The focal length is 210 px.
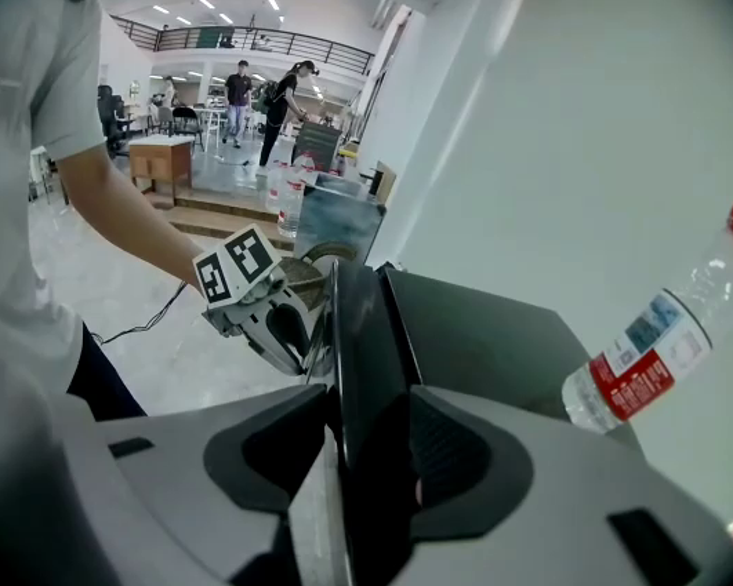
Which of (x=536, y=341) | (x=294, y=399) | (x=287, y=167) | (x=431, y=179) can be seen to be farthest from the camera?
(x=287, y=167)

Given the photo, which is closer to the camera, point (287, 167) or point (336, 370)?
point (336, 370)

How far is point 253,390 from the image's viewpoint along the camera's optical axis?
3.187 feet

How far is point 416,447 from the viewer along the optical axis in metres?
0.09

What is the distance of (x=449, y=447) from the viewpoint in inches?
2.85

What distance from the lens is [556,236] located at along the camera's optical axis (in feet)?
1.59

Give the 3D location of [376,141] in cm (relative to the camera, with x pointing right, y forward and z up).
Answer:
(10.1, 191.4, 161.3)

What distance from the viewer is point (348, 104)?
4.42m

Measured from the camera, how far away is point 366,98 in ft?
13.48

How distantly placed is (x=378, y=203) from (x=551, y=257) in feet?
3.30

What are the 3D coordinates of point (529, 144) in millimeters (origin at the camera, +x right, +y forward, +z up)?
(606, 550, 549)

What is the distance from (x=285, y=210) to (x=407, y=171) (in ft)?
3.95

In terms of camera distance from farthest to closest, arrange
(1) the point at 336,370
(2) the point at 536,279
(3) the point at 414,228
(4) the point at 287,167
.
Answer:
1. (4) the point at 287,167
2. (3) the point at 414,228
3. (2) the point at 536,279
4. (1) the point at 336,370

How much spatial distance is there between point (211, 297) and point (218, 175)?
10.202 ft

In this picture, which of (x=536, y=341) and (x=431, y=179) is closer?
(x=536, y=341)

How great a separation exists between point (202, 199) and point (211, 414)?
2638 millimetres

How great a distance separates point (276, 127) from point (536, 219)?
3.13 m

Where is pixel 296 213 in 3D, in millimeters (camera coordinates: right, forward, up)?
(-646, 1782, 731)

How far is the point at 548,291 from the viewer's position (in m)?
0.51

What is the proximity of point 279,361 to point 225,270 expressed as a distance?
12.7cm

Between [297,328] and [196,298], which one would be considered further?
[196,298]

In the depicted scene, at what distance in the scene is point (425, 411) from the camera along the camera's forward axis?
9.2 cm

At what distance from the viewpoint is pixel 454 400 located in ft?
0.28
